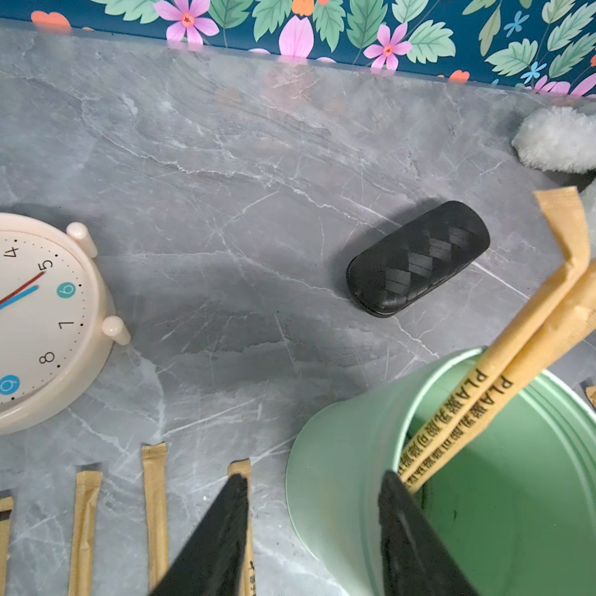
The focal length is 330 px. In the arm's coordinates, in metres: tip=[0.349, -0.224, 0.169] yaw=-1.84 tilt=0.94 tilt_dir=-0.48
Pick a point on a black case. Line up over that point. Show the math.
Black case: pixel (421, 255)
Where the gripper would land: (258, 477)
Gap right in the picture ≈ 0.123 m
Gap up in the picture ≈ 0.159 m
Picture right, in the arm's axes = (cos(yaw), sin(yaw)) = (cos(-1.84), sin(-1.84)) = (-0.266, -0.964)
Picture up, in the arm's axes = (-sin(yaw), cos(yaw)) = (0.964, -0.266)
Move = gap right × picture right + gap up × picture up = 0.123 × (-0.266, -0.964) + 0.159 × (0.964, -0.266) = (0.121, -0.161) m
Goal = tip + move = (0.349, -0.224) + (0.121, -0.161) = (0.470, -0.385) m
Length of the move = √(0.121² + (-0.161)²) = 0.201 m
Lined up before moving (within 0.02 m)? 0.201 ≥ 0.02, so no
